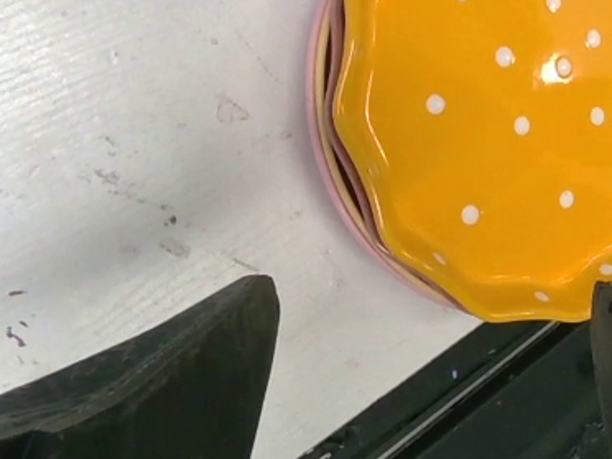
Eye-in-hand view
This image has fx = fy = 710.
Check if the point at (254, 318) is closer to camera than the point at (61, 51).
yes
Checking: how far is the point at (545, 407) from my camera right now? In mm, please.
365
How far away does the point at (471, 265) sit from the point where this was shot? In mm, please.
287
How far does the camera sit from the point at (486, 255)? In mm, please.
290
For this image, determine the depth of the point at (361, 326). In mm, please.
328
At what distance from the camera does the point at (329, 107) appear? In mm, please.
261
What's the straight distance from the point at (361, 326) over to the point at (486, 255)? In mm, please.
70
